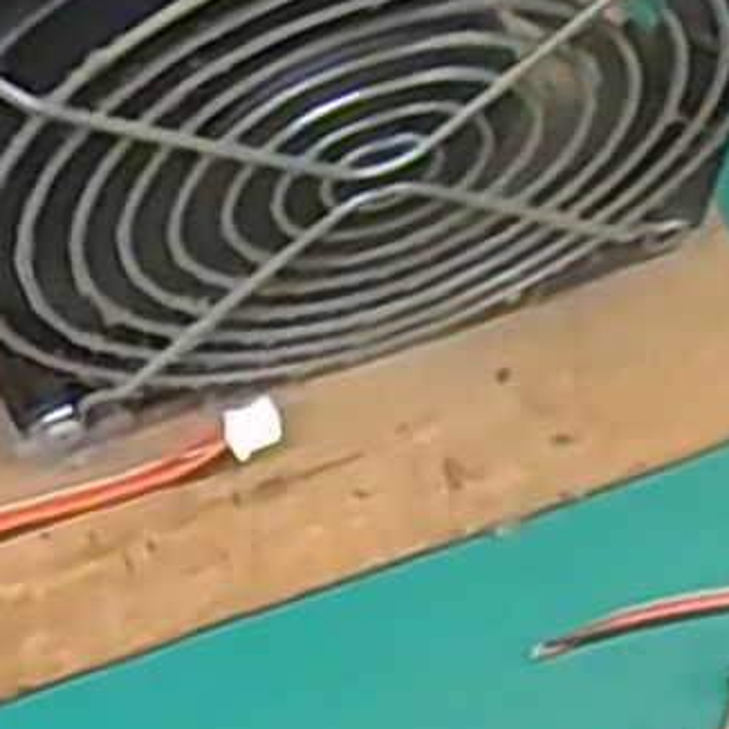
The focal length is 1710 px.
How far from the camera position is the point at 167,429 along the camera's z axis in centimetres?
28.3

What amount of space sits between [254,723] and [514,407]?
6.7 centimetres

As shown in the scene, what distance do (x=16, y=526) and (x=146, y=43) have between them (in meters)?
0.111

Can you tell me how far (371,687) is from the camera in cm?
26.7

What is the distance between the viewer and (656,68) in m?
0.231

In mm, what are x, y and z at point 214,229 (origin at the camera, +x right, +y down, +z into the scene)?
(-20, -18, 231)

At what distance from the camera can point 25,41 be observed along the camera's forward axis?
0.186 meters

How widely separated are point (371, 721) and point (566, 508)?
4.7 cm

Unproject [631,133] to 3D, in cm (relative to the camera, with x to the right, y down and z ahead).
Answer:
(3.9, -3.4, 24.7)

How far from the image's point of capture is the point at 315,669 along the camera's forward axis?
0.267m

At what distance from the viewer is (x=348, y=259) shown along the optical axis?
25.2 centimetres

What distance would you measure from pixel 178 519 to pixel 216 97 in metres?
0.093

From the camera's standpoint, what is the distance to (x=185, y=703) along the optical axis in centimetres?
26.6

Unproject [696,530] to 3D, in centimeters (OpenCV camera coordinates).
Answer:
(5.4, 2.7, 27.7)

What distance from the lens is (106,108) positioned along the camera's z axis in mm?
196

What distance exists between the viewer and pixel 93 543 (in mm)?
275

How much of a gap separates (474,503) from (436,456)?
0.033ft

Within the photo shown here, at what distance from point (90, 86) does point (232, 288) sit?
0.061 m
